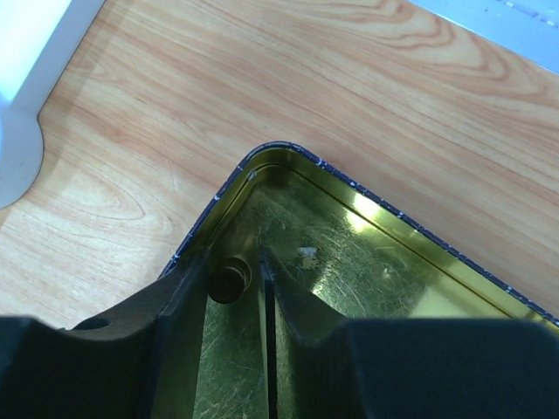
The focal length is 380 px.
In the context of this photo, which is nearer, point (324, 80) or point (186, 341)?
point (186, 341)

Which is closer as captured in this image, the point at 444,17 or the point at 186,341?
the point at 186,341

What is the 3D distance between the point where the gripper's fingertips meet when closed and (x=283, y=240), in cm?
3.1

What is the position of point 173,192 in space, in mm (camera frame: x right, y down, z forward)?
(-50, -8, 171)

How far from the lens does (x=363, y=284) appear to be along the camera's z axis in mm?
172

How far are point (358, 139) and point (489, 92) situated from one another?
0.06 metres

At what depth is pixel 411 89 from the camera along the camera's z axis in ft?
0.58

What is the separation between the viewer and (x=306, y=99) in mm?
174

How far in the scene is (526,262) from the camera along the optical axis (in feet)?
0.58

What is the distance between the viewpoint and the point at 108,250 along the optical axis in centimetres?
16.9

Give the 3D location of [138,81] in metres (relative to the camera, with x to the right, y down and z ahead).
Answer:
(-0.067, -0.060, 0.171)

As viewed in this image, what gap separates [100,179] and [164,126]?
3.9cm

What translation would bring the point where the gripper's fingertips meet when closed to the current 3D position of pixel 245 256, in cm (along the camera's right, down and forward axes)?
(0.3, 0.3, 2.2)

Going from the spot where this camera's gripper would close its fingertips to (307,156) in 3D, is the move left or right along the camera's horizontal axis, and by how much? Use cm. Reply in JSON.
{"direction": "right", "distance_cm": 3.0}

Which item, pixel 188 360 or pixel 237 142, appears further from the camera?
pixel 237 142

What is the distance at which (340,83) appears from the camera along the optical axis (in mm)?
175

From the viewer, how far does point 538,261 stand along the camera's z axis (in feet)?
0.58

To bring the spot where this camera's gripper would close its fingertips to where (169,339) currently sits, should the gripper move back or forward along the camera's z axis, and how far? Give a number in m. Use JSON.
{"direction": "back", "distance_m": 0.074}

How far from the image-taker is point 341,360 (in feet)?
0.11

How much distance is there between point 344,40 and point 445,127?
6.1 cm

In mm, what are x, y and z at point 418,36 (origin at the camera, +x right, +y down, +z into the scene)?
(64, -80, 177)

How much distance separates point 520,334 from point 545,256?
0.17 meters

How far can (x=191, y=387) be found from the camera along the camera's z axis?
10.4 cm

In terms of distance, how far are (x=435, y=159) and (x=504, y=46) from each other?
0.201 ft

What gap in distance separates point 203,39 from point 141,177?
7.1cm
